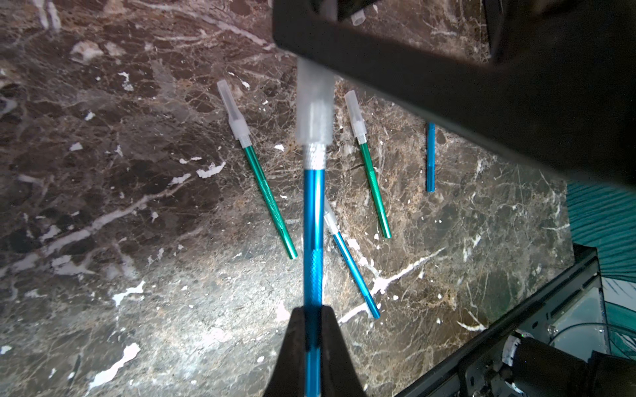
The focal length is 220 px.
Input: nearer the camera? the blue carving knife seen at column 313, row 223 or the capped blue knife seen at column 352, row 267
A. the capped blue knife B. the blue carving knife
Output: B
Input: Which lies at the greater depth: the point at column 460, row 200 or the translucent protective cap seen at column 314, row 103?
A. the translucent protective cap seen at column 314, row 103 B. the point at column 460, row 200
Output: B
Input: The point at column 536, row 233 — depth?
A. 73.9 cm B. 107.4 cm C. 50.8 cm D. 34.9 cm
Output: D
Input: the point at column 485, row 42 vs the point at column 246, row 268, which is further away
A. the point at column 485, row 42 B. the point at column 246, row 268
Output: A
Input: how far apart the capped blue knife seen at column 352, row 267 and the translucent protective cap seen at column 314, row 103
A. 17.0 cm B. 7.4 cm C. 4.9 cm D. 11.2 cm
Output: A
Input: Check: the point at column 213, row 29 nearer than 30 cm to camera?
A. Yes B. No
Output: A
